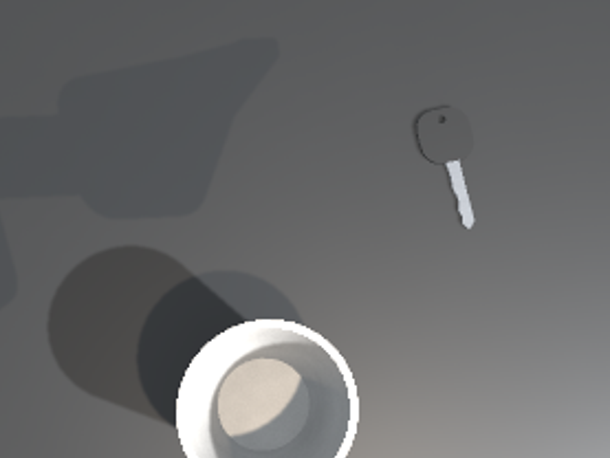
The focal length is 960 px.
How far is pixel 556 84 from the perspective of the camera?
48.0cm

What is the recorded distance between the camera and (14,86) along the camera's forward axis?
462 mm

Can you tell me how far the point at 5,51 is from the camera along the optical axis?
46.5 cm

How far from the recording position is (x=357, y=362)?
0.453 meters

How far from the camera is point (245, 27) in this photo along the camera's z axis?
0.474 meters

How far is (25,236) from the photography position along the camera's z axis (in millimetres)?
452

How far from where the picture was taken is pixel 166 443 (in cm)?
44.2

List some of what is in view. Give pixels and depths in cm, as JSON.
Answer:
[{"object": "key", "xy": [448, 150], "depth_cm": 46.8}, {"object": "cup", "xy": [267, 410], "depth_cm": 44.3}]
